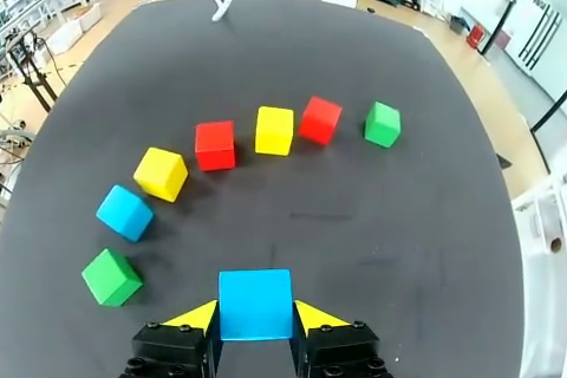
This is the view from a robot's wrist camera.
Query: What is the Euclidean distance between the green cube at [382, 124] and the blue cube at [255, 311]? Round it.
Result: 0.21m.
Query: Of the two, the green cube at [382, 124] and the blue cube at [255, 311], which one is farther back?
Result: The green cube.
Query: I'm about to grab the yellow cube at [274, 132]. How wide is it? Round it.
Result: 0.03m.
